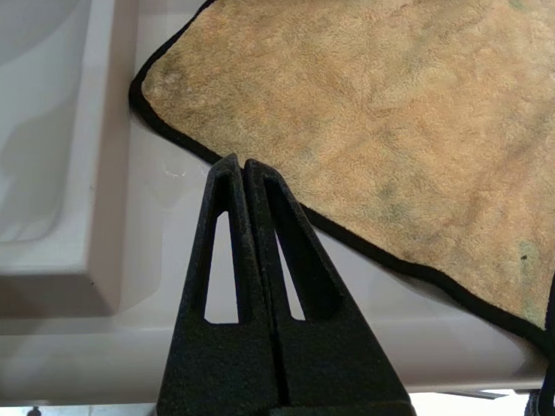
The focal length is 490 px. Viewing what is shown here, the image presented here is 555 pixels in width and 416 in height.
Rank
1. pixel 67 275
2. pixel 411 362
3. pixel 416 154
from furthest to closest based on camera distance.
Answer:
pixel 416 154 → pixel 411 362 → pixel 67 275

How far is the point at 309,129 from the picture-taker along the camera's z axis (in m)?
0.318

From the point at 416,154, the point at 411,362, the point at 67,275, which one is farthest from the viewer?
the point at 416,154

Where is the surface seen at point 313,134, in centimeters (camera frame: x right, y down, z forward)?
(2.2, -4.7, 31.6)

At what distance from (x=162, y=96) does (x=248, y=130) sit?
0.063 metres

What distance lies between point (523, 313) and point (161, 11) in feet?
1.032

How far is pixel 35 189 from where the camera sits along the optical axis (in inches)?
11.73

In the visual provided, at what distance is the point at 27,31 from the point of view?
0.356 metres

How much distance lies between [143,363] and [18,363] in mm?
66

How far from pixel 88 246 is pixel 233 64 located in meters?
0.175

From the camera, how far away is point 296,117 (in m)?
0.322

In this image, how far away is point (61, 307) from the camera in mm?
240

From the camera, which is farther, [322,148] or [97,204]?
[322,148]

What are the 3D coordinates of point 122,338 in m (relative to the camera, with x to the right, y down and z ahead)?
(-0.083, 0.069, 0.250)

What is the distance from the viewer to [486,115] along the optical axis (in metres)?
0.333

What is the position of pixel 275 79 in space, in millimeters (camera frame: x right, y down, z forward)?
(-2, -88, 333)

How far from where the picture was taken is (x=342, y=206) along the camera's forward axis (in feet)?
0.965

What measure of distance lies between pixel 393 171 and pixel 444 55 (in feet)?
0.353

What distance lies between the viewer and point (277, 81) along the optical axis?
1.092 ft

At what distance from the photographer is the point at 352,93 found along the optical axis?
0.335 meters

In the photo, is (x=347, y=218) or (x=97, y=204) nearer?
(x=97, y=204)

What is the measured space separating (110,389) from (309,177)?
16.5 centimetres
